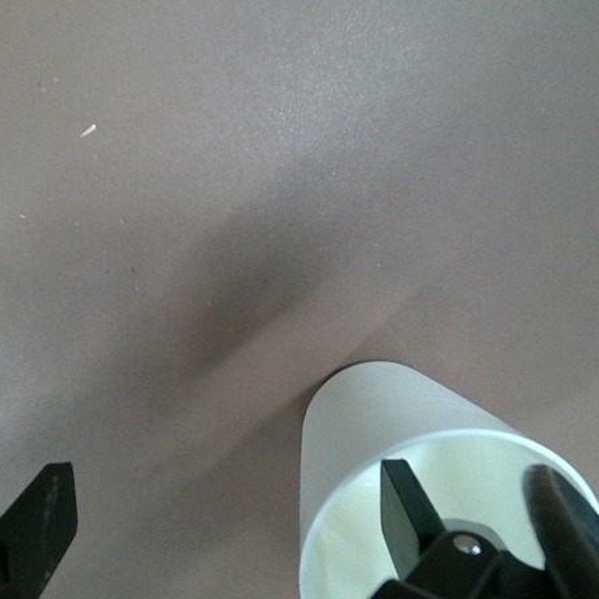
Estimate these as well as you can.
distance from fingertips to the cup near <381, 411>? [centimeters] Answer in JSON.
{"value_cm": 5.3}
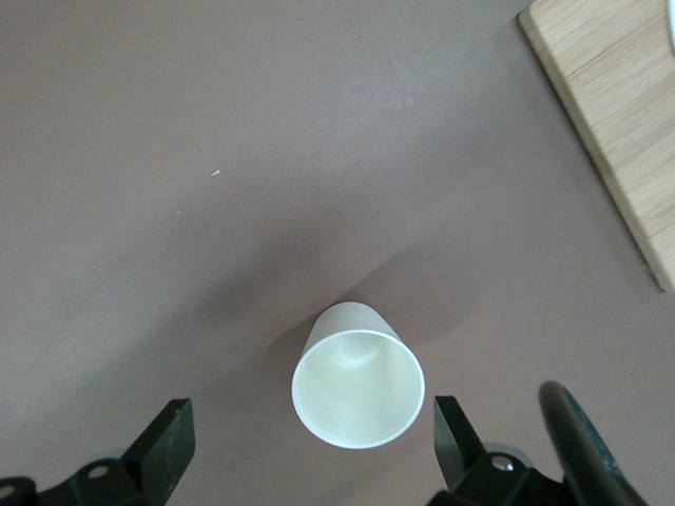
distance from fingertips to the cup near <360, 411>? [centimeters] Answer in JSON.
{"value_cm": 10.7}
